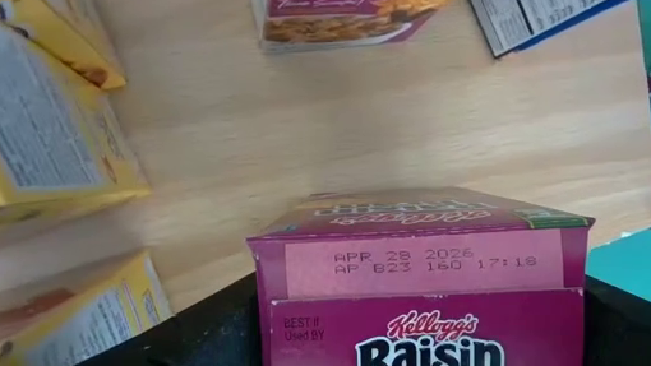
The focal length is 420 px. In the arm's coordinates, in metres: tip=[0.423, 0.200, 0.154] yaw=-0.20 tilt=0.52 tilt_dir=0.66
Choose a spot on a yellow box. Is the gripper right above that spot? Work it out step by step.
Yellow box: at (56, 320)
Spot straight below the gripper: (426, 289)
Error right in the image ≈ -0.083 m
Error up in the image ≈ -0.005 m
Image right, in the arm's axes = (cos(yaw), sin(yaw)) = (cos(-0.20), sin(-0.20)) = (0.980, -0.199)
Image up, in the arm's axes = (-sin(yaw), cos(yaw)) = (0.199, 0.980)
Move = error right * image right + error up * image up = -0.083 * (0.980, -0.199) + (-0.005) * (0.199, 0.980) = (-0.082, 0.012) m
Target = tip + move = (0.423, 0.200) + (-0.082, 0.012) = (0.341, 0.212) m
Distance to move = sqrt((-0.082)^2 + 0.012^2) = 0.083 m
Lined up (within 0.02 m)? 0.083 >= 0.02, so no
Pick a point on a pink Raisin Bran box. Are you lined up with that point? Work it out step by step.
Pink Raisin Bran box: at (419, 279)
Spot straight below the gripper: (426, 289)
Error right in the image ≈ -0.011 m
Error up in the image ≈ 0.005 m
Image right, in the arm's axes = (cos(yaw), sin(yaw)) = (cos(-0.20), sin(-0.20)) = (0.980, -0.199)
Image up, in the arm's axes = (-sin(yaw), cos(yaw)) = (0.199, 0.980)
Move = error right * image right + error up * image up = -0.011 * (0.980, -0.199) + 0.005 * (0.199, 0.980) = (-0.010, 0.007) m
Target = tip + move = (0.423, 0.200) + (-0.010, 0.007) = (0.413, 0.207) m
Distance to move = sqrt((-0.010)^2 + 0.007^2) = 0.012 m
Lined up (within 0.02 m)? 0.012 < 0.02, so yes
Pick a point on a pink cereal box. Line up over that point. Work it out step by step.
Pink cereal box: at (331, 18)
Spot straight below the gripper: (426, 289)
Error right in the image ≈ -0.012 m
Error up in the image ≈ 0.099 m
Image right, in the arm's axes = (cos(yaw), sin(yaw)) = (cos(-0.20), sin(-0.20)) = (0.980, -0.199)
Image up, in the arm's axes = (-sin(yaw), cos(yaw)) = (0.199, 0.980)
Move = error right * image right + error up * image up = -0.012 * (0.980, -0.199) + 0.099 * (0.199, 0.980) = (0.008, 0.099) m
Target = tip + move = (0.423, 0.200) + (0.008, 0.099) = (0.431, 0.299) m
Distance to move = sqrt(0.008^2 + 0.099^2) = 0.099 m
Lined up before the move (within 0.02 m)? 0.099 >= 0.02, so no
